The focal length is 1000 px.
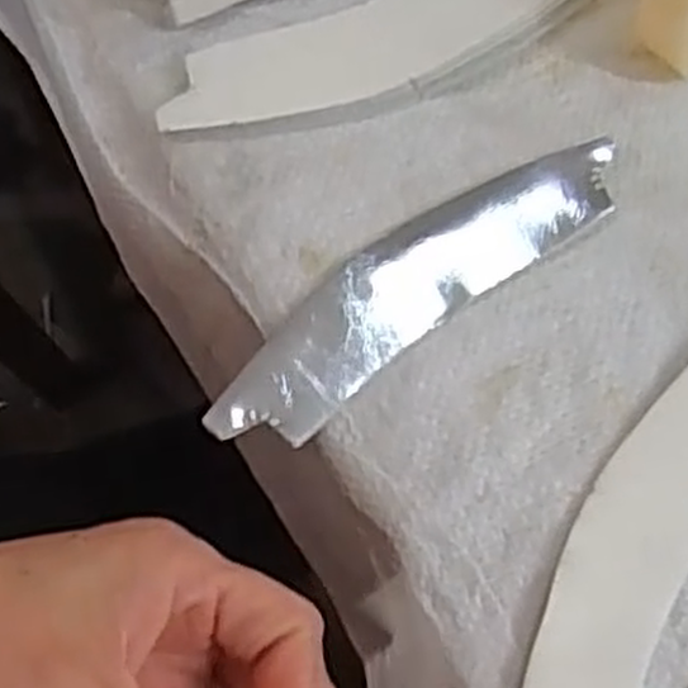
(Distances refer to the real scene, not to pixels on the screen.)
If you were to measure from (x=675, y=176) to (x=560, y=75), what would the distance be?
0.178ft

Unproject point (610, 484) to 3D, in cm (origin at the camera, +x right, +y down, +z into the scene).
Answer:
(7.8, 4.1, 29.2)

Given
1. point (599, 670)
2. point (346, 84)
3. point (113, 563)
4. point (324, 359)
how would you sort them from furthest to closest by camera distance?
point (346, 84) > point (324, 359) > point (599, 670) > point (113, 563)

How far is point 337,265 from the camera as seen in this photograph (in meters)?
0.322

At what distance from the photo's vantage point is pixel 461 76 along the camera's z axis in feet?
1.132

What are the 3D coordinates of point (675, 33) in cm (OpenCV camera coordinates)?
(10.9, -10.2, 33.5)

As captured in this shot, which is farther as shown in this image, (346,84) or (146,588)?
(346,84)

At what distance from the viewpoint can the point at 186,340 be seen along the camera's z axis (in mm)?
374

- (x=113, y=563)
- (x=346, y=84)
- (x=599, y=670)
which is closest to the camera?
(x=113, y=563)

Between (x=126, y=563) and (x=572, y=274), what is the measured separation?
0.175 m

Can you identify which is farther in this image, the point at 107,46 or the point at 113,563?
the point at 107,46

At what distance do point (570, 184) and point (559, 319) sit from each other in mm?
50

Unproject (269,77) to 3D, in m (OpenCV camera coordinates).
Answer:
(-0.025, -0.089, 0.340)

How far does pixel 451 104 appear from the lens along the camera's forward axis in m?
0.350

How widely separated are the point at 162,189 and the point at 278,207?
4.3 centimetres

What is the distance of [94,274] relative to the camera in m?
1.119

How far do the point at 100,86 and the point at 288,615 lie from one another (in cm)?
21.0

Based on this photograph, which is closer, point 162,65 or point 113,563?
point 113,563

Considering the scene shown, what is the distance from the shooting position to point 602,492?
29.1 centimetres

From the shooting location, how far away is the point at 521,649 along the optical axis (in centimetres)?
27.5

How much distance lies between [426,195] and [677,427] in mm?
110

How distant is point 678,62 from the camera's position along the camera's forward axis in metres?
0.345

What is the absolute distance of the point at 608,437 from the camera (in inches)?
11.83
